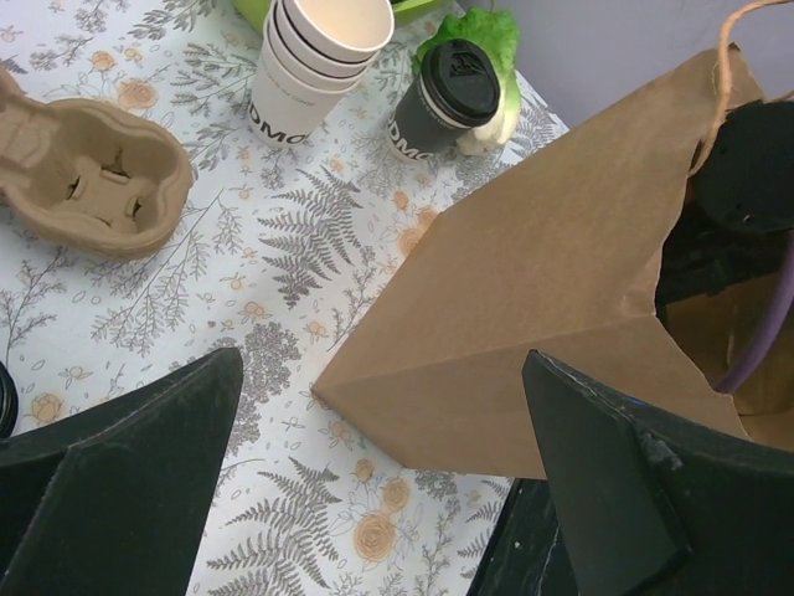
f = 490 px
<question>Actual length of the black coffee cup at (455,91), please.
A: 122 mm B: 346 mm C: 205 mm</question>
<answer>A</answer>
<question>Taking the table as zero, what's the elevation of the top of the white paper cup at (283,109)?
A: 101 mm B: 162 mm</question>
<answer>A</answer>
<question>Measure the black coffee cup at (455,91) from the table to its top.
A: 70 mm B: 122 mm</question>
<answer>B</answer>
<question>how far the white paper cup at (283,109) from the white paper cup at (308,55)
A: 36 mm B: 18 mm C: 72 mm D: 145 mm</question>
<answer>C</answer>
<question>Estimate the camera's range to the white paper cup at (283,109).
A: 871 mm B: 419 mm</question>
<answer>B</answer>
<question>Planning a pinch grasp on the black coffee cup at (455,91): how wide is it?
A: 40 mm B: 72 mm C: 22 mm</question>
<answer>B</answer>
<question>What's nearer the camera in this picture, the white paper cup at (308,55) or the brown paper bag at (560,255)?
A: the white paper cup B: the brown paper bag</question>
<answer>B</answer>
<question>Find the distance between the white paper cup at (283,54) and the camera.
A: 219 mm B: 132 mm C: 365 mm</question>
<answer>C</answer>
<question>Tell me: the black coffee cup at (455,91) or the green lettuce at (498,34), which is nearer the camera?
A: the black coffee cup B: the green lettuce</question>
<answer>A</answer>
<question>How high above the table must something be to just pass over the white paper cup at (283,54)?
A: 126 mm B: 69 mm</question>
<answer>A</answer>
